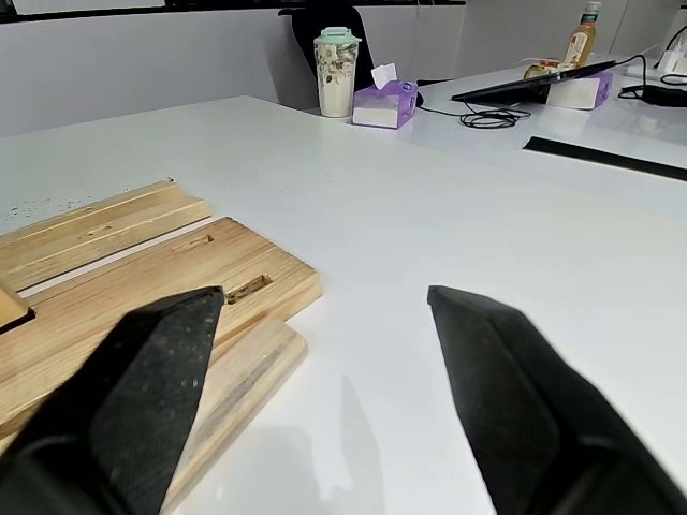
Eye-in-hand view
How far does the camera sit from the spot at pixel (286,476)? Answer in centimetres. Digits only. 16.0
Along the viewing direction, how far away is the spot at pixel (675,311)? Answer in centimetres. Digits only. 23.8
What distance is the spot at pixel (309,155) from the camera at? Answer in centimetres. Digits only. 52.7
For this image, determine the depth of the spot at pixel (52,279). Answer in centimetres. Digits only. 28.2
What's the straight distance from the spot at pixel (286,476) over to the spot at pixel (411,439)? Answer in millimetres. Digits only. 67
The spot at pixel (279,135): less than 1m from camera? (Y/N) Y
